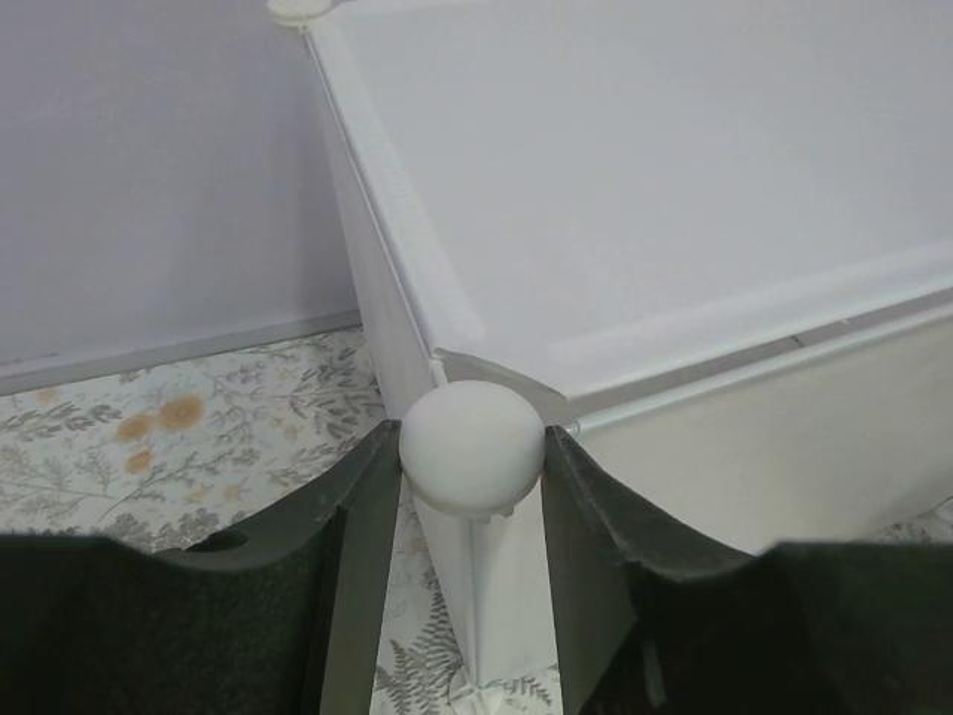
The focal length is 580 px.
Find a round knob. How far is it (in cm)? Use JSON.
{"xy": [471, 435], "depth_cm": 13.1}
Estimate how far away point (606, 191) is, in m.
0.219
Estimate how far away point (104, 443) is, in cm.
50.4
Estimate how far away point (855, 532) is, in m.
0.380
